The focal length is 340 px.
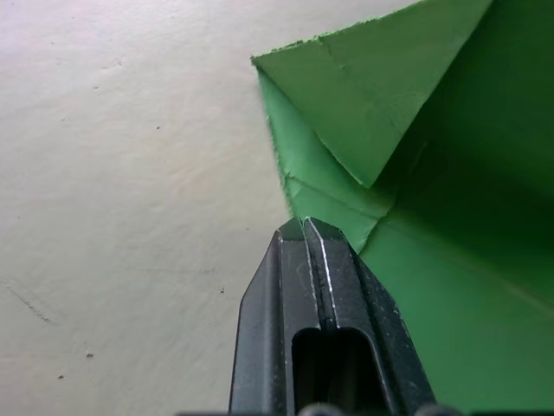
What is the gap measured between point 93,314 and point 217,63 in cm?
10.8

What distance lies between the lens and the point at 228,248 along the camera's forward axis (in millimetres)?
101

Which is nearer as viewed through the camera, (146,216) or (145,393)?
(145,393)

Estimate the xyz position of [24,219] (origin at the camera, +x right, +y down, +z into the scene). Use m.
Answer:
(-0.075, 0.004, 0.101)

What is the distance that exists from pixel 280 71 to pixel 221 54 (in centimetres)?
5.3

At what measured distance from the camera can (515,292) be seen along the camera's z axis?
0.100m

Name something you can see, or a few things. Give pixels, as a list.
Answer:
- sheet (449, 217)

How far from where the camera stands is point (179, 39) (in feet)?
0.499

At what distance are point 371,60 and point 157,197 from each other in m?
0.073

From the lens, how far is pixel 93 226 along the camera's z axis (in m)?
0.102

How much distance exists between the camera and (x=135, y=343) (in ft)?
0.286

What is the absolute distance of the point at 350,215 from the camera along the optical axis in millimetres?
108

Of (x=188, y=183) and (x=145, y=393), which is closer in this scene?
(x=145, y=393)

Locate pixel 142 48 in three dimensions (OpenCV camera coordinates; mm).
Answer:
(-58, -68, 147)

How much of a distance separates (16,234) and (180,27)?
112 mm

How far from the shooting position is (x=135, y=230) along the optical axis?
0.334 ft

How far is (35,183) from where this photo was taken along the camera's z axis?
108 millimetres
